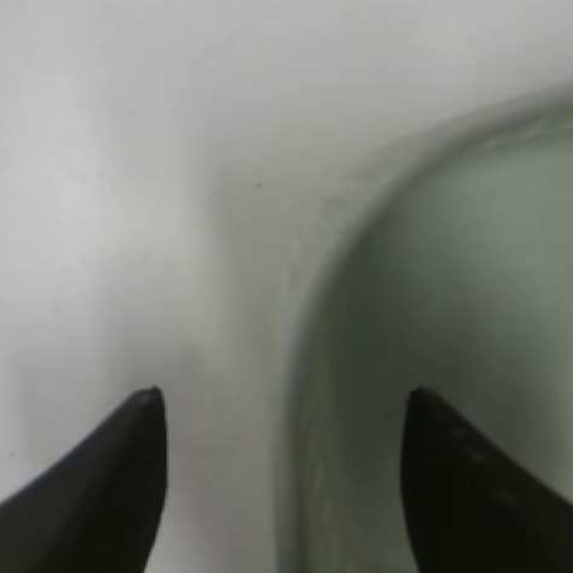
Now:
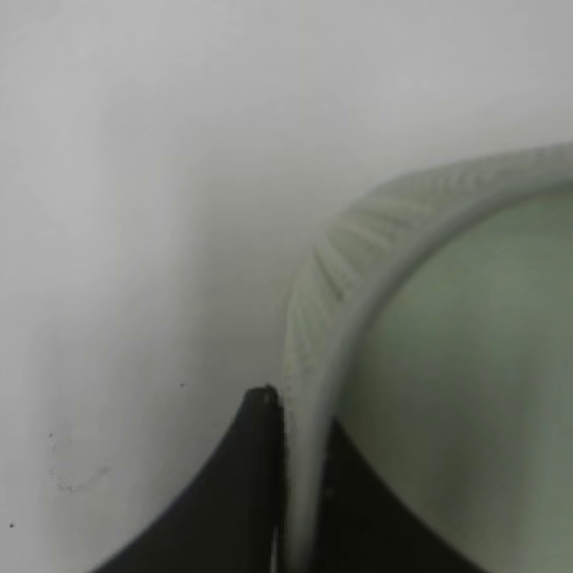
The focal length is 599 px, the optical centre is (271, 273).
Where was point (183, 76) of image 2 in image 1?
out of view
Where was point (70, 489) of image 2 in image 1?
out of view
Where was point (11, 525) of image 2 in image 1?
out of view
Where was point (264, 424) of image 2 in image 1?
on the gripper
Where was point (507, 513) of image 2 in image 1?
out of view
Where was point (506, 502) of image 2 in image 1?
out of view
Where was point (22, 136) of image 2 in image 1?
out of view
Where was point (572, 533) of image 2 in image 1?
out of view
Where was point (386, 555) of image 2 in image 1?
on the gripper
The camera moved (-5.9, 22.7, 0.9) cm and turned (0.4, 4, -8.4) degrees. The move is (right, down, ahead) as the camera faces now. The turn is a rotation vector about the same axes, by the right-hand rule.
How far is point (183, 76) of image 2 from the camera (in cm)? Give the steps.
In image 1: out of view, so can't triangulate
Depth by eye: about 16.3 cm
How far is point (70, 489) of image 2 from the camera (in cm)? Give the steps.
In image 1: out of view, so can't triangulate
Depth by eye: about 18.9 cm
